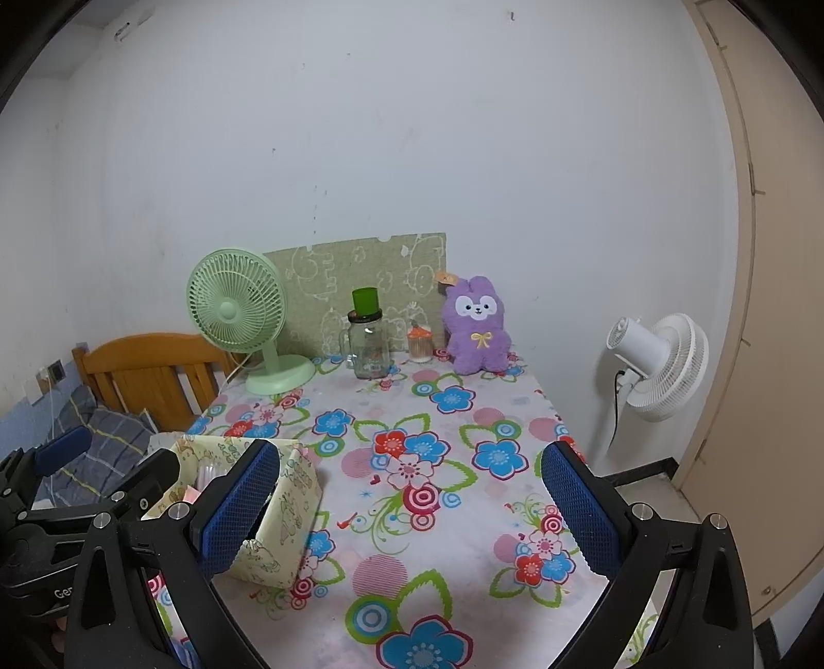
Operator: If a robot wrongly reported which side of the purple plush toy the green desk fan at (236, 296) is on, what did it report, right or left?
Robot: Right
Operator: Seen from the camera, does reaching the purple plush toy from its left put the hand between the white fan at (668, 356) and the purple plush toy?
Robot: No
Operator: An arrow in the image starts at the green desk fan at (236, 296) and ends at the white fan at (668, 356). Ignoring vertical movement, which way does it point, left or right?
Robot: Right
